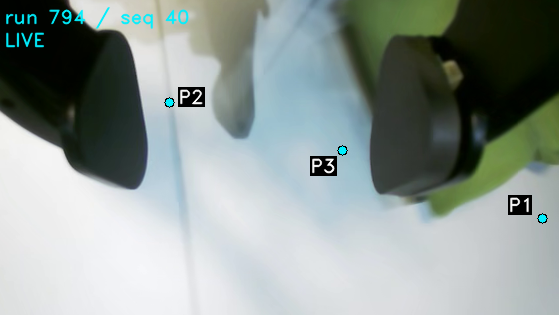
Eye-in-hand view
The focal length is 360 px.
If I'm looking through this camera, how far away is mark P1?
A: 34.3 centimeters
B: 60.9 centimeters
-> A
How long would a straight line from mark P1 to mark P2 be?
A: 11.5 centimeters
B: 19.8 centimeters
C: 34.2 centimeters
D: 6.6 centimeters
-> C
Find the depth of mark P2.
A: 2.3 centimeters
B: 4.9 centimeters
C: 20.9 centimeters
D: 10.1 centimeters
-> C
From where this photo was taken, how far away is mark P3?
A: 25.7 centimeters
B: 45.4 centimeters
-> A
